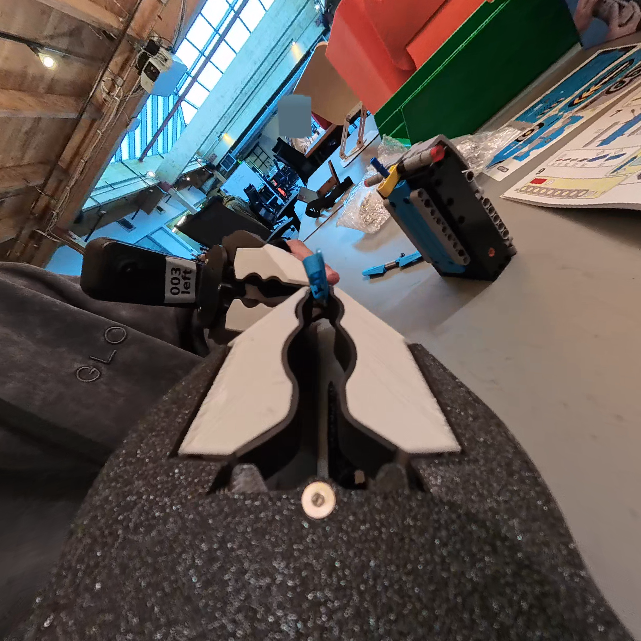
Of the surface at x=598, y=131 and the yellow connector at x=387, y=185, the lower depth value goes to the yellow connector at x=387, y=185.
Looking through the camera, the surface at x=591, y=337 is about 15.2 centimeters away.
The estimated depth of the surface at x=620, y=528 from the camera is 10.6 centimeters.
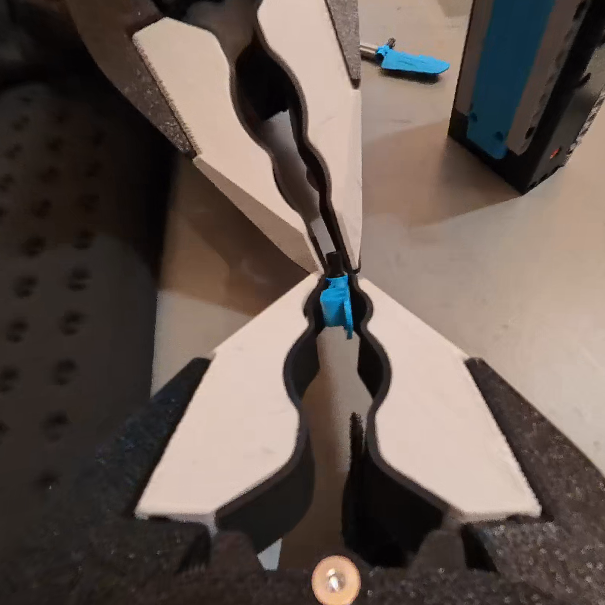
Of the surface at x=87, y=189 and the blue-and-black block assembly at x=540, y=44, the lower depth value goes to the blue-and-black block assembly at x=540, y=44.
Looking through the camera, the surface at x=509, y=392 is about 8.1 centimeters away.
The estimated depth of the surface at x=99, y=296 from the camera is 18.8 centimeters.
